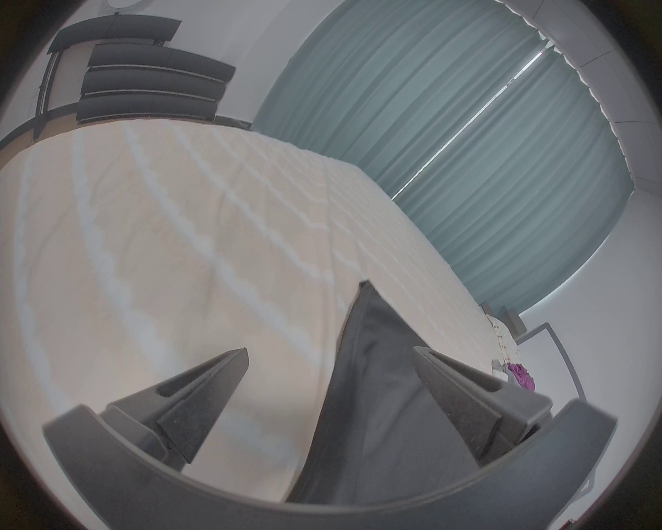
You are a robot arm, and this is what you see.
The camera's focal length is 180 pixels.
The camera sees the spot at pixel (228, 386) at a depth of 71 mm.
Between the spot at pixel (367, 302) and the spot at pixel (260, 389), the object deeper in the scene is the spot at pixel (367, 302).
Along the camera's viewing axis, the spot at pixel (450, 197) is 1145 mm out.
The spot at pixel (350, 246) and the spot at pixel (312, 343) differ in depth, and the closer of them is the spot at pixel (312, 343).
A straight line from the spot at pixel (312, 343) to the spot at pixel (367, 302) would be 95 mm long.
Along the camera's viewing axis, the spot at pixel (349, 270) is 246 mm out.
